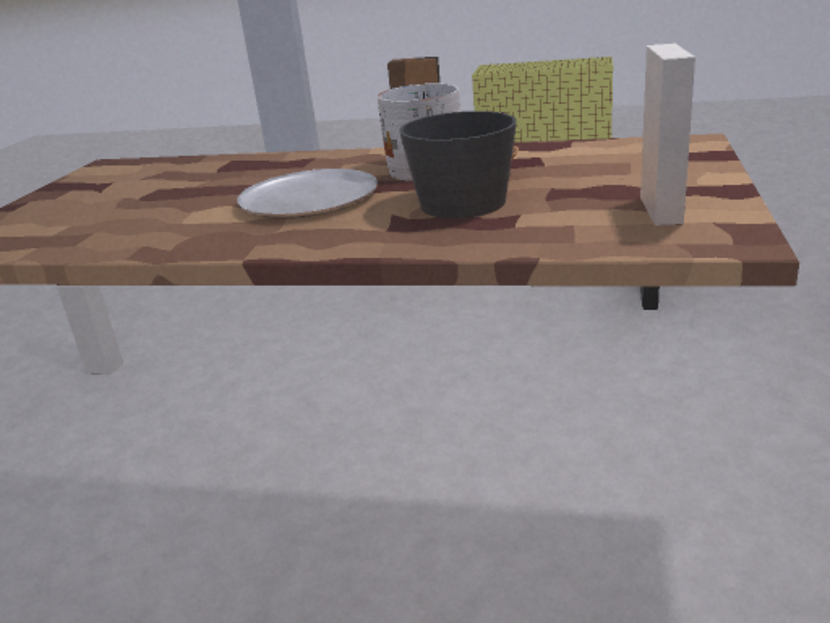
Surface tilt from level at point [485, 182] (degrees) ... 80
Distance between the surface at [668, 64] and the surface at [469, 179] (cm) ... 26.4
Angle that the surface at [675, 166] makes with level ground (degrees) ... 90
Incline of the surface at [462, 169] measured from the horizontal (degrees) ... 80
